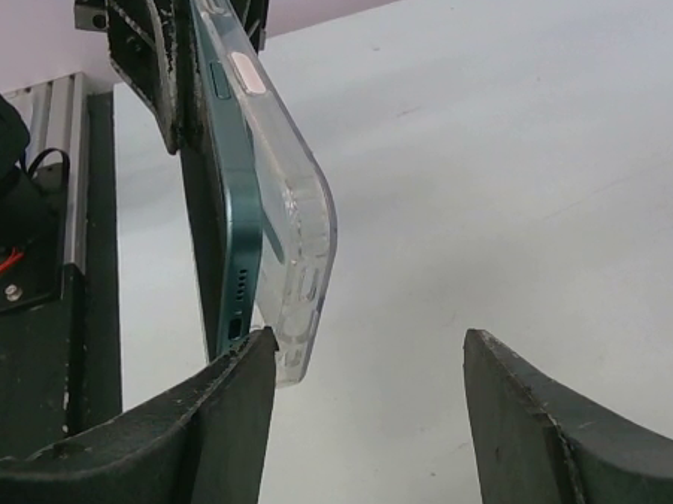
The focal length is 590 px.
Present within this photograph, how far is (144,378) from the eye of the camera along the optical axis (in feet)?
1.468

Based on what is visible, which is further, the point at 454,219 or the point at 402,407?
the point at 454,219

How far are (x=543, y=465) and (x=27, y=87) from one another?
0.877 metres

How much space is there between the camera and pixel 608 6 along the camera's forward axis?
68.7 centimetres

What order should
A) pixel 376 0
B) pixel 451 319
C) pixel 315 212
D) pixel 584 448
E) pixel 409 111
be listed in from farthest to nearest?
pixel 376 0
pixel 409 111
pixel 451 319
pixel 315 212
pixel 584 448

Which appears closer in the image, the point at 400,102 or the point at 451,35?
the point at 400,102

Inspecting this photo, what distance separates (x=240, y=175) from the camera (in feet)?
0.408

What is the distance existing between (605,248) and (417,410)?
0.202 m

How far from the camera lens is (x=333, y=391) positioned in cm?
40.9

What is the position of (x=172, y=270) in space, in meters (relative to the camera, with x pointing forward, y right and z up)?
(0.521, -0.143, -0.017)

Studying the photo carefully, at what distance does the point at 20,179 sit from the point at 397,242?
0.340 meters

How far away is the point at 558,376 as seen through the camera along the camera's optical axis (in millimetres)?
383

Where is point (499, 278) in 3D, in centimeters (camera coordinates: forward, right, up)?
(44.8, 12.7, -2.0)

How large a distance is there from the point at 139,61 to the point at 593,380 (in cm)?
32.7

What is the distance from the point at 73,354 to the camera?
1.565 feet

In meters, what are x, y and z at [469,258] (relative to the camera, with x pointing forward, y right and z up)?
(0.467, 0.108, -0.006)

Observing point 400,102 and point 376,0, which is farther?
point 376,0

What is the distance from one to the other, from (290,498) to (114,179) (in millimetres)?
412

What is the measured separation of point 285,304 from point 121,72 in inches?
6.10

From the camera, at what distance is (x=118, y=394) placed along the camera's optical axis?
44.7 cm

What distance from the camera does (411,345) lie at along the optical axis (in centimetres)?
42.2

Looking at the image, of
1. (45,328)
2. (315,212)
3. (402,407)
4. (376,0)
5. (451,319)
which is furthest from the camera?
(376,0)

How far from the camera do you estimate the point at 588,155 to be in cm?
52.2
